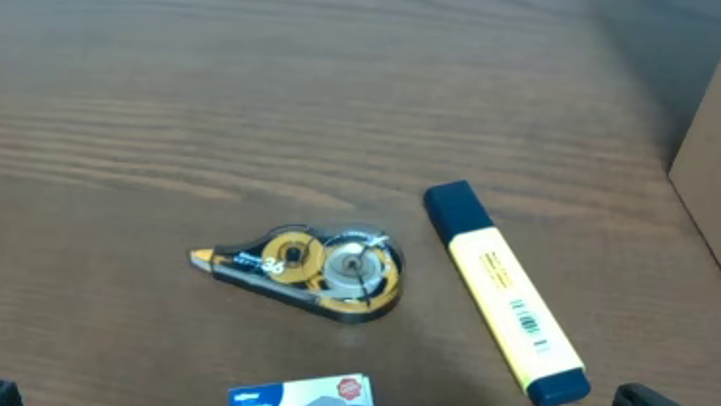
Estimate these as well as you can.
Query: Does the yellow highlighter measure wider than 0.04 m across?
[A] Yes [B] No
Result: B
